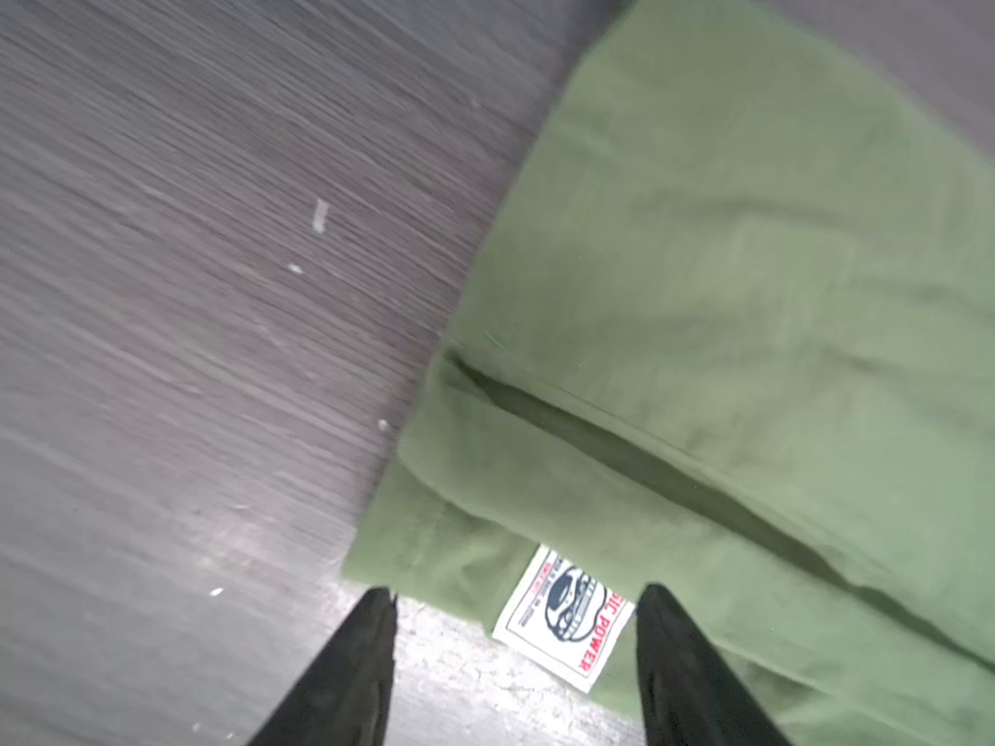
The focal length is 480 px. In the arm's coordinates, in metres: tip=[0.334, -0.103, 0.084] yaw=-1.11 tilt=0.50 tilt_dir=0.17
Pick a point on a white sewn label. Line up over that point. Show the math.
White sewn label: at (564, 617)
Spot straight below the gripper: (473, 520)
Offset right in the picture ≈ 0.031 m
Offset up in the picture ≈ -0.033 m
Picture right, in the arm's axes = (cos(yaw), sin(yaw)) = (cos(-1.11), sin(-1.11)) = (0.445, -0.896)
Picture up, in the arm's axes = (-sin(yaw), cos(yaw)) = (0.896, 0.445)
Move = offset right · picture right + offset up · picture up = 0.031 · (0.445, -0.896) + (-0.033) · (0.896, 0.445) = (-0.016, -0.042) m
Goal = tip + move = (0.334, -0.103) + (-0.016, -0.042) = (0.318, -0.145) m
Distance to move = √((-0.016)² + (-0.042)²) = 0.045 m
Lined up to begin with (within 0.02 m)? 0.045 ≥ 0.02, so no
